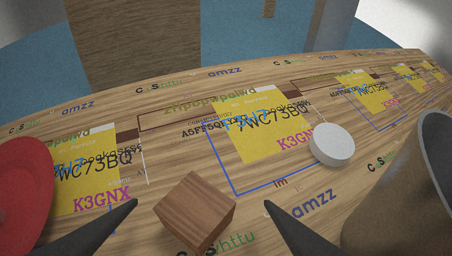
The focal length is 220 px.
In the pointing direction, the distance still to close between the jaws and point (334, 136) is 59 millimeters.
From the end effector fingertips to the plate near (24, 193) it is 171 millimeters.
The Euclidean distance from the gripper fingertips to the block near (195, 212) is 12 millimeters.
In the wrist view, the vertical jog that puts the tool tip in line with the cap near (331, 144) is 30 millimeters up.
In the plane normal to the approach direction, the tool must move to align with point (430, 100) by 412 millimeters right and 95 millimeters up.
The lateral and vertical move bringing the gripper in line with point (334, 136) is 124 millimeters right and 37 millimeters up.
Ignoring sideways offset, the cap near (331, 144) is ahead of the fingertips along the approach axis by 52 millimeters.
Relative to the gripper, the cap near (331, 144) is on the right.
